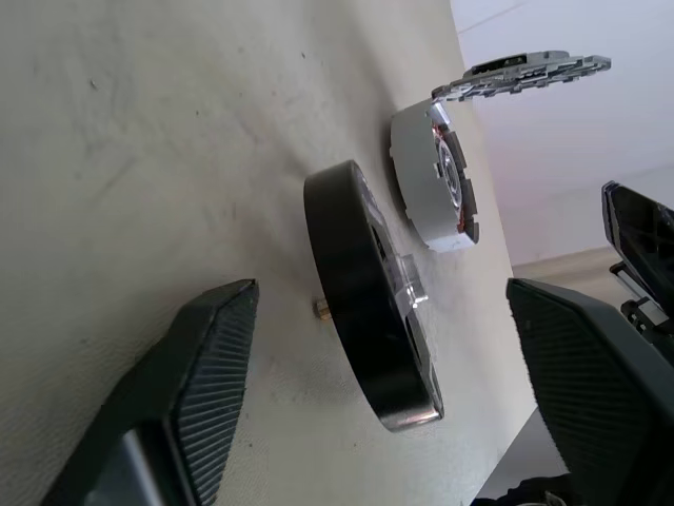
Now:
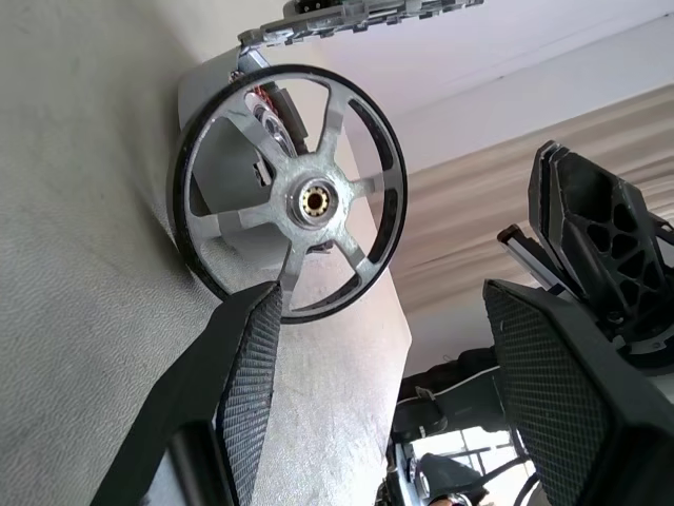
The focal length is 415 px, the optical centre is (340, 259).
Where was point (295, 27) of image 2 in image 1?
[472, 83]
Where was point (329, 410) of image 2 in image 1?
[457, 383]
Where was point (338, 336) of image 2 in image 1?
[471, 341]
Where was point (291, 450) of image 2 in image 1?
hidden
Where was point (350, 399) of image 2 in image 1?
[475, 392]
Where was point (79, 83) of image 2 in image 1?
[345, 107]
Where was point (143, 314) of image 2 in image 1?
hidden
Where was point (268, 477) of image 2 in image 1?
hidden
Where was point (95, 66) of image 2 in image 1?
[351, 101]
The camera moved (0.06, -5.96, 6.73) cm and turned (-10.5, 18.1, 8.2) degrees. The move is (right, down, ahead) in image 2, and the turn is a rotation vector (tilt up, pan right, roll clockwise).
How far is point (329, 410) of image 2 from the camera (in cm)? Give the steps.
In image 1: (457, 383)
Lens distortion: small
With the camera's turn undone = (457, 383) rotated by (10.5, -18.1, -8.2) degrees = (331, 293)
Shift in y = 293 - 410 = -117 px
Pixels from centre = 293 - 259 = 34 px
Depth = (focal length * move down - pixels from centre * move ahead) / shift = (415 * (-5.96) - 34 * 6.73) / (-117) = (-2473.4 - 228.82) / (-117) = -2702.22 / (-117) = 23.1 cm
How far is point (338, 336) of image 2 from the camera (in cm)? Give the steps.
In image 1: (471, 341)
Lens distortion: small
With the camera's turn undone = (471, 341) rotated by (10.5, -18.1, -8.2) degrees = (339, 252)
Shift in y = 252 - 336 = -84 px
Pixels from centre = 252 - 259 = -7 px
Depth = (focal length * move down - pixels from centre * move ahead) / shift = (415 * (-5.96) - (-7) * 6.73) / (-84) = (-2473.4 - (-47.11)) / (-84) = -2426.29 / (-84) = 28.9 cm
